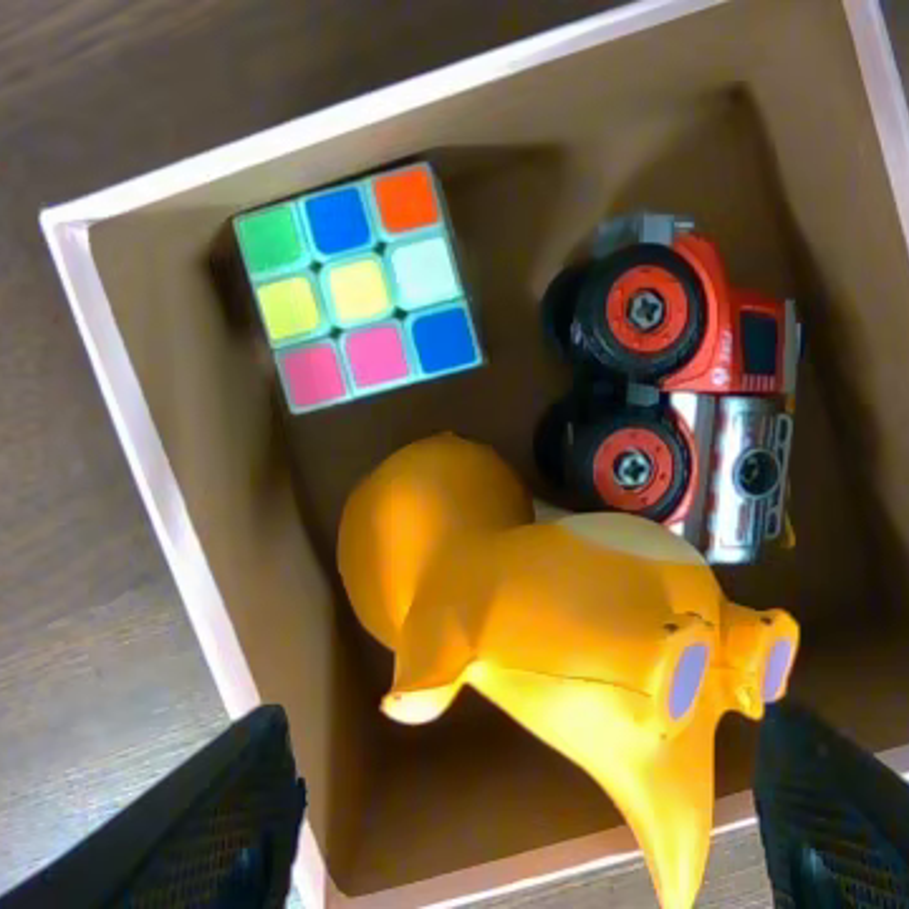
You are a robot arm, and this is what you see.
Input: Shifting my gaze from the colour cube located at (349, 266) to the yellow-orange toy in this shot, do my eyes move left or right?
Output: right
Input: Which of the colour cube located at (349, 266) or the yellow-orange toy would a wiper moving upward from the image's bottom border reach sooner?
Output: the yellow-orange toy
Input: To stack the yellow-orange toy on top of the colour cube located at (349, 266), which way across the picture must the yellow-orange toy be moved, left or right?
Output: left
